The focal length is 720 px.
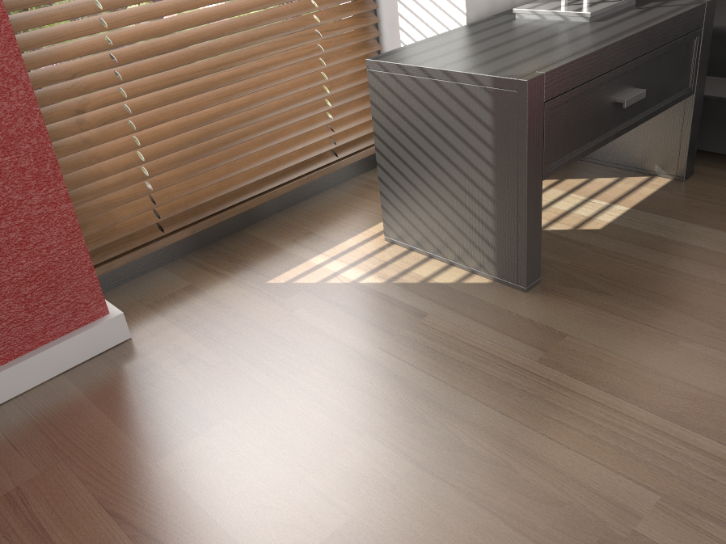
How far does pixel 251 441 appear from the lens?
3.74 feet

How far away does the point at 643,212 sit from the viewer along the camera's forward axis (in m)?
1.68

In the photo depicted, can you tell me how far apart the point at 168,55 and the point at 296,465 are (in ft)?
3.11

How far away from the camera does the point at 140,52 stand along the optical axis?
1.49m

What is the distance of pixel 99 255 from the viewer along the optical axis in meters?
1.56

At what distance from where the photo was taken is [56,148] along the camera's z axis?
4.70 feet

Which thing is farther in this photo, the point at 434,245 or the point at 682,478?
the point at 434,245

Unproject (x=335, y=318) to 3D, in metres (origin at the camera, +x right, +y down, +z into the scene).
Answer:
(-0.05, 0.09, 1.43)

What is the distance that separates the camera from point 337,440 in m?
1.12

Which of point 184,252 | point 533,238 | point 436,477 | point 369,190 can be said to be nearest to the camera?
point 436,477

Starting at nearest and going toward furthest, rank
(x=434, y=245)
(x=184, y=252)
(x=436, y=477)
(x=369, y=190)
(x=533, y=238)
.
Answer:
(x=436, y=477)
(x=533, y=238)
(x=434, y=245)
(x=184, y=252)
(x=369, y=190)

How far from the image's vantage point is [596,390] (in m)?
1.16

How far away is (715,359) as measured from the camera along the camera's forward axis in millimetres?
1195

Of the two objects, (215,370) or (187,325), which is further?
(187,325)

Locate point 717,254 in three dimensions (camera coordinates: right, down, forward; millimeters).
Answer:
(723, -36, 1482)

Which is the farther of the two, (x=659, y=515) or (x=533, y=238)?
(x=533, y=238)

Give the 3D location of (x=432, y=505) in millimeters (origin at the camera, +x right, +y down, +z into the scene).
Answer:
(96, 323, 987)

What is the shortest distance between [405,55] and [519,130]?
337mm

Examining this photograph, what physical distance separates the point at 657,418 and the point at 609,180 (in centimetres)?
91

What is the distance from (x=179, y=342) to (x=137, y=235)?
333mm

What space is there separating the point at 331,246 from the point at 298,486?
75 cm

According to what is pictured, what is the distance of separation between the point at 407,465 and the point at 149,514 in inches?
15.1

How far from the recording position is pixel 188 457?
112 centimetres
